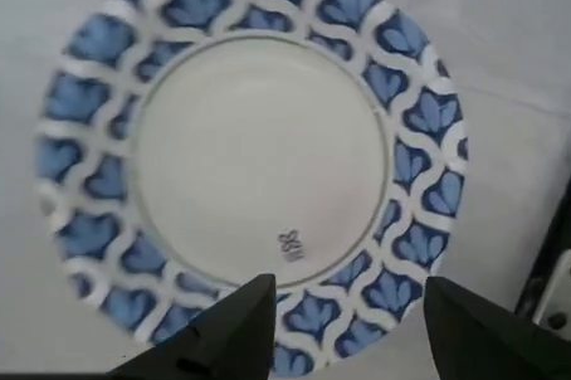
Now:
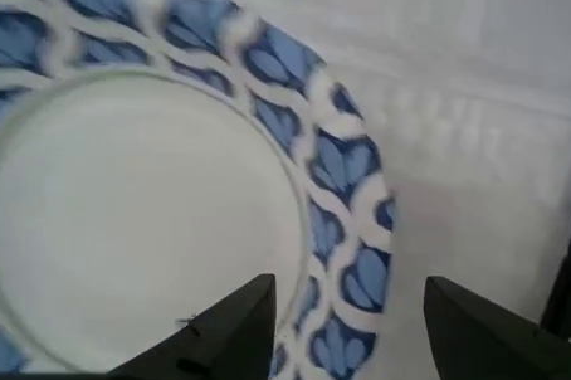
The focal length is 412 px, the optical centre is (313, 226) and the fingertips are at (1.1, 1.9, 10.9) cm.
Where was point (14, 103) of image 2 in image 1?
[178, 54]
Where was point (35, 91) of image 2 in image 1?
[195, 45]
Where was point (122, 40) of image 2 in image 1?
[279, 12]
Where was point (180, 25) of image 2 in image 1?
[335, 6]
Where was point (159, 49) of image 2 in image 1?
[306, 21]
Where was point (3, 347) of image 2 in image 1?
[148, 249]
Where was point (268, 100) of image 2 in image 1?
[383, 64]
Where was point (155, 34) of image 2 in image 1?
[310, 10]
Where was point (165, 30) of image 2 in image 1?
[319, 8]
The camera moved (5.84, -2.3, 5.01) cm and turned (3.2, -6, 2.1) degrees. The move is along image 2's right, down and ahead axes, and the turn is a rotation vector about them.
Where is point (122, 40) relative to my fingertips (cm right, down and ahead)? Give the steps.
Match in image 1: (279, 12)
Lens distortion: small
Corrected for the turn = (279, 12) rotated by (-3.2, 6, -2.1) degrees = (315, 42)
Disparity in x = 315 - 122 = 193 px
Pixels from centre = 315 - 313 = 2 px
Depth = (focal length * move right - pixels from centre * move ahead) / disparity = (412 * 5.84 - 2 * 5.01) / 193 = (2406.08 - 10.02) / 193 = 2396.06 / 193 = 12.4 cm
Right of the camera = (x - centre x) * depth / focal length = (122 - 313) * 12.4 / 412 = -5.7 cm
Down from the camera = (y - centre y) * depth / focal length = (40 - 226) * 12.4 / 412 = -5.6 cm
Offset = (right, down, depth) - fingertips = (-5.7, -5.6, 12.4) - (1.1, 1.9, 10.9) = (-6.8, -7.5, 1.5) cm
If I closed now, would that point be between the fingertips? no
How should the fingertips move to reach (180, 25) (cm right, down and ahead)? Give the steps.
Match in image 1: (335, 6)
Lens distortion: small
Corrected for the turn = (335, 6) rotated by (-3.2, 6, -2.1) degrees = (370, 31)
Disparity in x = 370 - 180 = 190 px
Pixels from centre = 370 - 313 = 57 px
Depth = (focal length * move right - pixels from centre * move ahead) / disparity = (412 * 5.84 - 57 * 5.01) / 190 = (2406.08 - 285.57) / 190 = 2120.51 / 190 = 11.2 cm
Right of the camera = (x - centre x) * depth / focal length = (180 - 313) * 11.2 / 412 = -3.6 cm
Down from the camera = (y - centre y) * depth / focal length = (25 - 226) * 11.2 / 412 = -5.5 cm
Offset = (right, down, depth) - fingertips = (-3.6, -5.5, 11.2) - (1.1, 1.9, 10.9) = (-4.7, -7.4, 0.3) cm
If I closed now, would that point be between the fingertips? no
